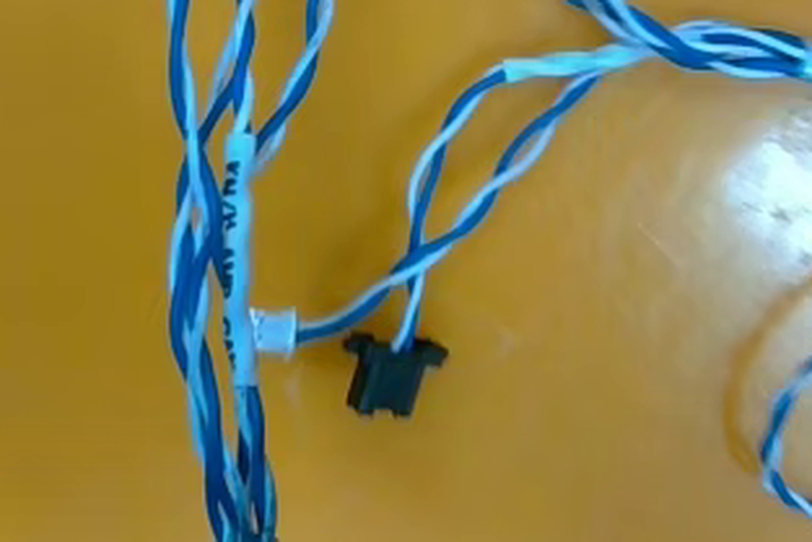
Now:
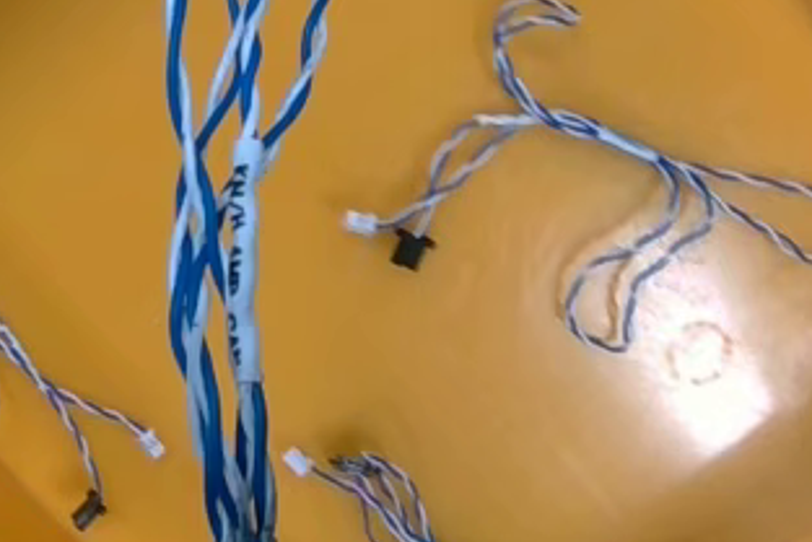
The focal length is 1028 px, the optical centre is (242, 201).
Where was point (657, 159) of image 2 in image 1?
out of view
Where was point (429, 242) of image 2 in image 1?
[429, 351]
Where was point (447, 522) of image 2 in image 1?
out of view
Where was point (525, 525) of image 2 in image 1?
out of view
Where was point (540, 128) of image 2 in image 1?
[654, 69]
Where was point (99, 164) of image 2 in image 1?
out of view
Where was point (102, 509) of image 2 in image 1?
out of view
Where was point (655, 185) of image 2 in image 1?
out of view
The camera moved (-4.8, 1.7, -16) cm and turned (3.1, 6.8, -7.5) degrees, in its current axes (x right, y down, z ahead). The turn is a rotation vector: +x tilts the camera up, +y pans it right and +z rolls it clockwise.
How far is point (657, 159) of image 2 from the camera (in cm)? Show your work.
Match in image 1: out of view, so can't triangulate
Depth by eye: about 28.8 cm
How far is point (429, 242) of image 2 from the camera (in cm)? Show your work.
Match in image 1: (429, 351)
Lens distortion: small
Without the rotation = (429, 351) rotated by (-3.1, -6.8, 7.5) degrees = (282, 421)
Parallax in y = 421 - 242 = 179 px
Pixels from centre = 421 - 201 = 220 px
Depth = (focal length * move down - pixels from centre * move ahead) / parallax = (1028 * 1.7 - 220 * (-16)) / 179 = (1747.6 - (-3520)) / 179 = 5267.6 / 179 = 29.4 cm
